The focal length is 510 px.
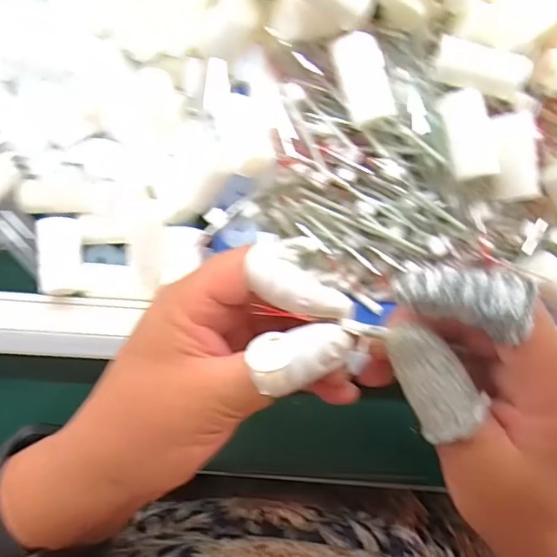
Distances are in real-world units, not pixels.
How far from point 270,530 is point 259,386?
149mm

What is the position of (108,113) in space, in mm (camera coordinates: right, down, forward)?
(-96, -94, 288)

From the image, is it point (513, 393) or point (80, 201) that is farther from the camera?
point (80, 201)

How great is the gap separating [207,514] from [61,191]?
21.1cm

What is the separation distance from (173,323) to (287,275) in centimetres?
5.1

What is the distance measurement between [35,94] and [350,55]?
0.560 feet

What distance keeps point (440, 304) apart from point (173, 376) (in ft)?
0.353

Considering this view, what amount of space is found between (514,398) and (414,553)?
176 mm

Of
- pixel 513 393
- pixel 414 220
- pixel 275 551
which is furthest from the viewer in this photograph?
pixel 414 220

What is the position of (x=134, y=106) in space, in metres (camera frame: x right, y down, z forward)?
(-0.082, -0.098, 0.288)

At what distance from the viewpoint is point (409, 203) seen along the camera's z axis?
0.268 meters

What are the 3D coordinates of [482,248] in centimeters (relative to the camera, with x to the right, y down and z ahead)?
(10.8, -1.6, 26.9)

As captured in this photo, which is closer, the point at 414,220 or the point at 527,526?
the point at 527,526

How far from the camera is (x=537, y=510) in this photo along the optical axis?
200mm

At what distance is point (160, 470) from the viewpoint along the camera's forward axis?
20.2cm

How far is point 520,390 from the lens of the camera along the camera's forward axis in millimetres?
197

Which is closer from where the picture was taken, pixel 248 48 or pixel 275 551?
pixel 275 551

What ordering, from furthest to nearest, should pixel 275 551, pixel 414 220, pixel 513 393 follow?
pixel 414 220
pixel 275 551
pixel 513 393

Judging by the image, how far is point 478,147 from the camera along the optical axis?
248 mm

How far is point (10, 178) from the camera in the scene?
28.4 centimetres

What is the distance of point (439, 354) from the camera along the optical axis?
0.661ft

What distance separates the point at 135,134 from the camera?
0.299 metres

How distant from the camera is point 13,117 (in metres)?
0.278
